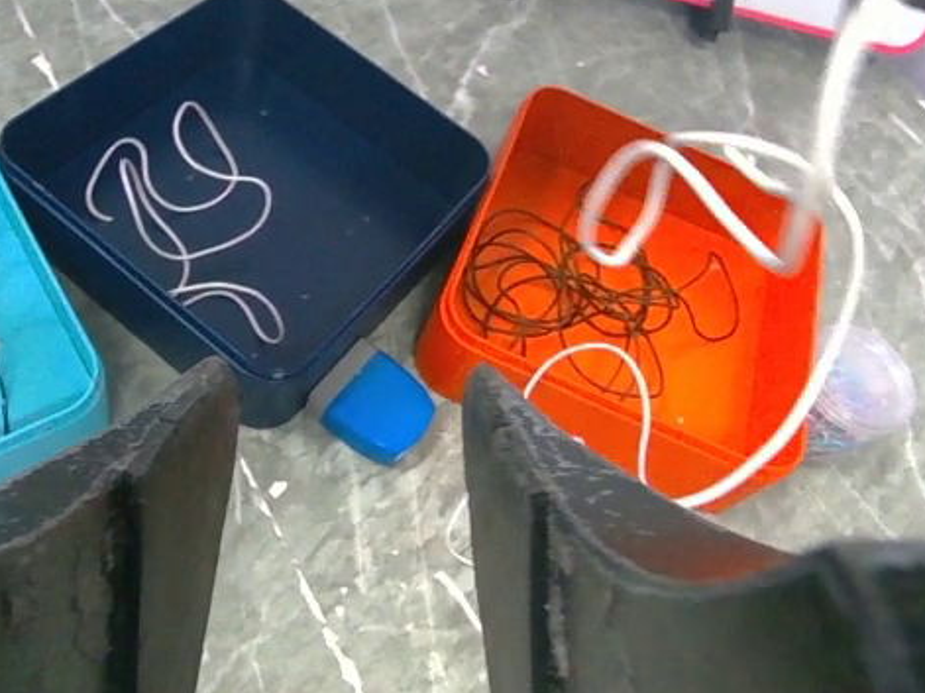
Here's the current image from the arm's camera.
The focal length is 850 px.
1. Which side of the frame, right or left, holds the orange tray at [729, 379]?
Right
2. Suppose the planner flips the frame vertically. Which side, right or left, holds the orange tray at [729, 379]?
Right
